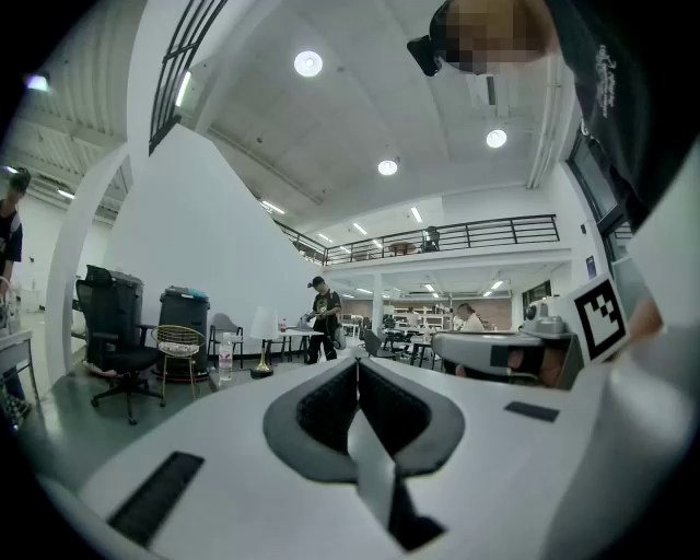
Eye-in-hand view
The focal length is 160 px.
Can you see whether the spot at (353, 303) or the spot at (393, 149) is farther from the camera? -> The more distant is the spot at (353, 303).
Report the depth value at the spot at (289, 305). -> 3.44 metres from the camera.
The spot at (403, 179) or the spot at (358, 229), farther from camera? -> The spot at (358, 229) is further.
